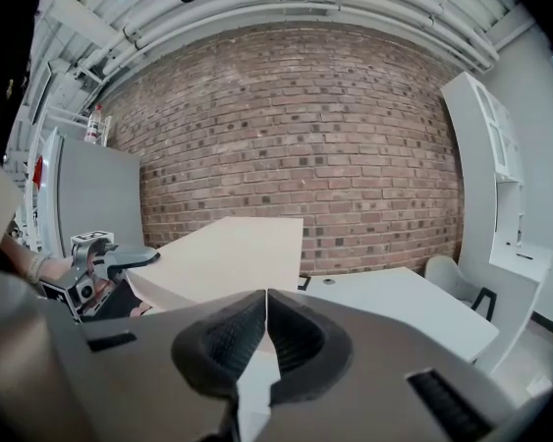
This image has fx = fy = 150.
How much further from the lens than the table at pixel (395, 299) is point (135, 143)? approximately 27.9 cm
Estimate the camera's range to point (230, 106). approximately 69.5 cm
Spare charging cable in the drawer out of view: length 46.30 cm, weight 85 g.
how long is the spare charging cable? The spare charging cable is 46.30 cm long.
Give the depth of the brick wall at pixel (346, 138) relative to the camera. approximately 68.3 cm
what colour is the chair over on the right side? Grey
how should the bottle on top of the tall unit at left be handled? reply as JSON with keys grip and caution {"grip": "close gently around the body and keep it upright", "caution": "it sits up high, so don't knock it off the edge"}
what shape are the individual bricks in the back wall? Rectangular
